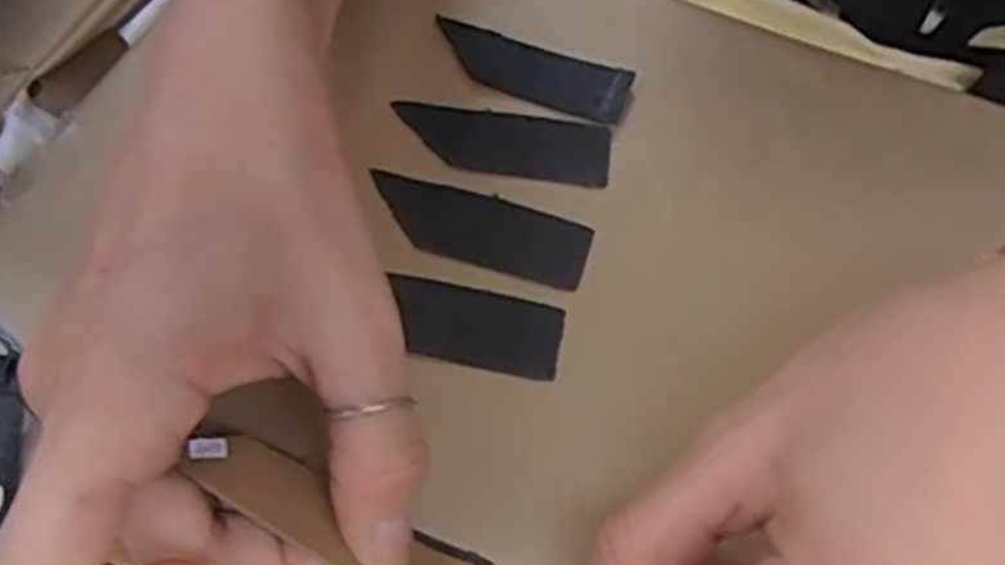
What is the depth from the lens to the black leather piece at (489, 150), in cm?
29.6
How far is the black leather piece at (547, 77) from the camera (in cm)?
31.1
